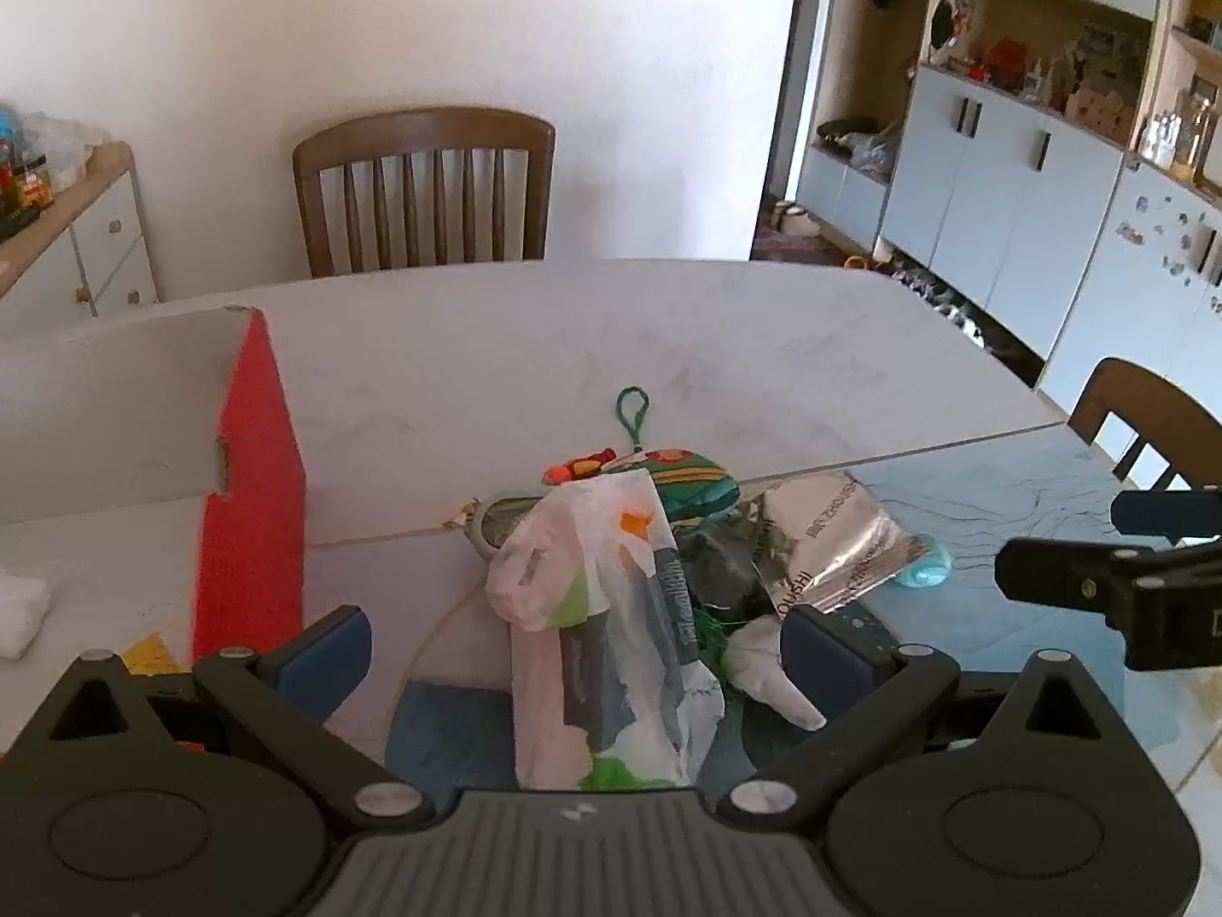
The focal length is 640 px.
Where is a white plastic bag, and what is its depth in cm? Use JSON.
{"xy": [619, 703], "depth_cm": 19.2}
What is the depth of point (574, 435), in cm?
37.6
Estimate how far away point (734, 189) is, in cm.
128.1
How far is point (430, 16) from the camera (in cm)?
87.9
